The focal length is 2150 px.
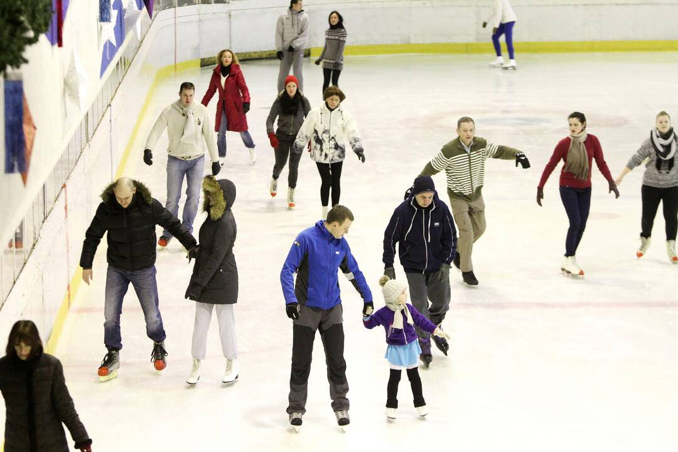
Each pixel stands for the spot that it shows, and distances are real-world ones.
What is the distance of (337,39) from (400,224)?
20.1 metres

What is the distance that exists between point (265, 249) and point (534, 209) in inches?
162

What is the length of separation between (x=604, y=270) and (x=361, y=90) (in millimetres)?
20272

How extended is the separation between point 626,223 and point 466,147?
5.39m

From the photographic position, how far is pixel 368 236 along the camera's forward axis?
69.9 ft

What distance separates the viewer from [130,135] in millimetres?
27734

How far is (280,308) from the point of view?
55.9 ft

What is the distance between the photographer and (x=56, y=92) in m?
11.6

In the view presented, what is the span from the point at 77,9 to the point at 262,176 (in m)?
12.8

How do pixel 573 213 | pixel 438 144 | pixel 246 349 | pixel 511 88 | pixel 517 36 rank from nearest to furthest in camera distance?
1. pixel 246 349
2. pixel 573 213
3. pixel 438 144
4. pixel 511 88
5. pixel 517 36

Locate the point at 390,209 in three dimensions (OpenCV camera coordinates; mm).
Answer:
(556, -174, 23344)

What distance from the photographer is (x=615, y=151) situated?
29.0 metres

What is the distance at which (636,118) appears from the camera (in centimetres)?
3362

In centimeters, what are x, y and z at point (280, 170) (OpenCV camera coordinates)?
(-65, -61, 2362)

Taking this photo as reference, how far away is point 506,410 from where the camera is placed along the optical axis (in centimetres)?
1329

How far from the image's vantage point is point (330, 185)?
2153cm

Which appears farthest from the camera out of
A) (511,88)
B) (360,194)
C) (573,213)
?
(511,88)

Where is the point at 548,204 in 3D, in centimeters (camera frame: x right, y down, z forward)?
(233, -24, 2383)

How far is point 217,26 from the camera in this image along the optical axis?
4447cm

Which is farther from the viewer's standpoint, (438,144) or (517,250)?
(438,144)

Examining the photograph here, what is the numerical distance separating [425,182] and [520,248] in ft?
21.7

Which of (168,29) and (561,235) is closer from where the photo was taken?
(561,235)

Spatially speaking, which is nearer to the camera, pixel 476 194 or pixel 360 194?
pixel 476 194
